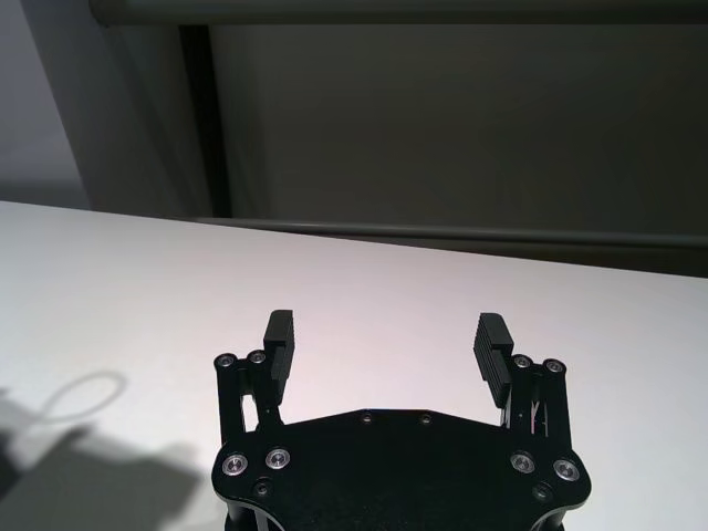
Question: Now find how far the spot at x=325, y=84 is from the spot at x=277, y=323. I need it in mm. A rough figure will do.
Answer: about 767 millimetres

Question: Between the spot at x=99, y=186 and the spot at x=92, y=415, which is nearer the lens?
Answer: the spot at x=92, y=415

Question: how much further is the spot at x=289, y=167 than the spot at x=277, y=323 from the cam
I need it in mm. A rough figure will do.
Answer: about 765 millimetres

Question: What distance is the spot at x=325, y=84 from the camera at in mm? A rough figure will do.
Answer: about 831 millimetres

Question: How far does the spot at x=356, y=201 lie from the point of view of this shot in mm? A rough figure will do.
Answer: about 953 millimetres

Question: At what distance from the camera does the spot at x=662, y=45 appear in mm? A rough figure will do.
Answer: about 742 millimetres

